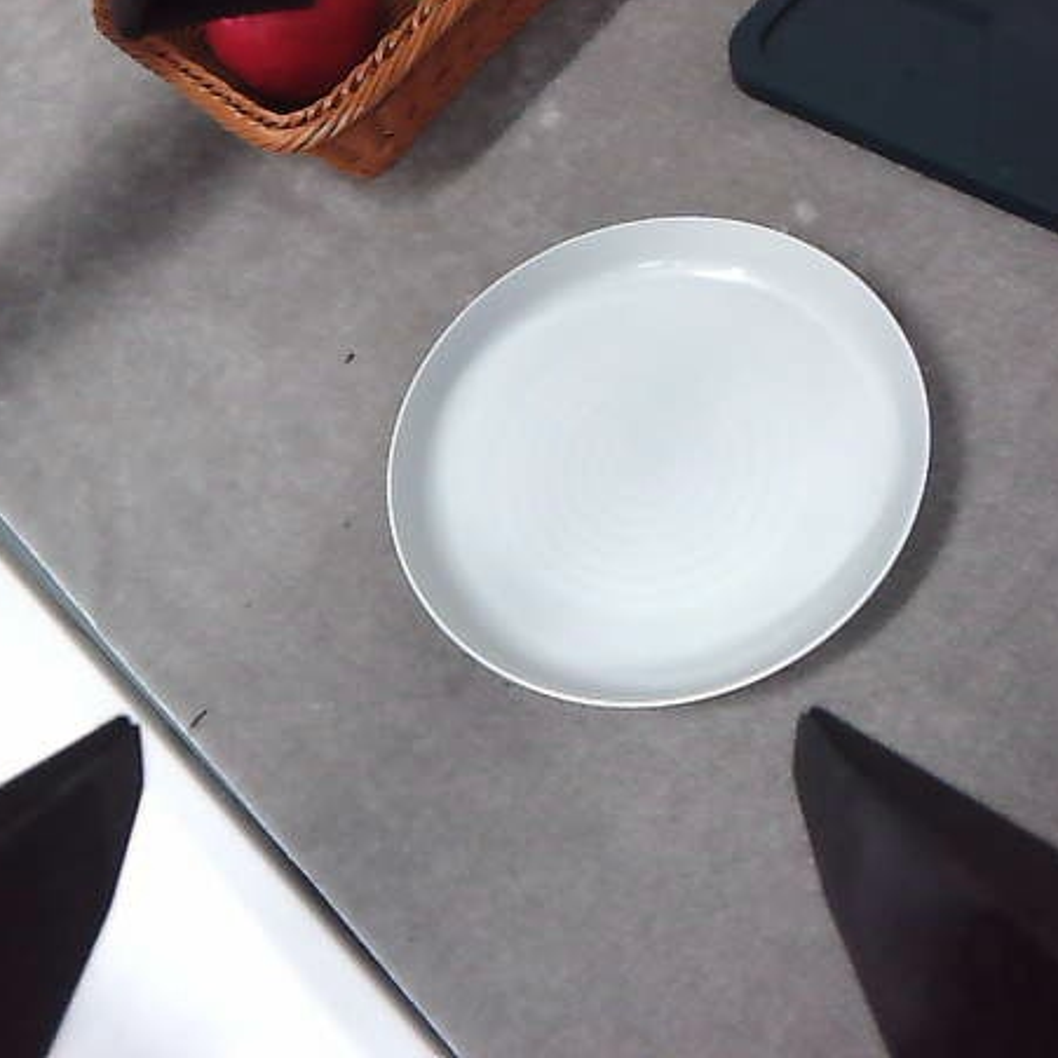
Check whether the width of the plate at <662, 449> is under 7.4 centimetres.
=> no
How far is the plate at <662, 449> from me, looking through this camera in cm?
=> The distance from the camera to the plate at <662, 449> is 37.5 centimetres.
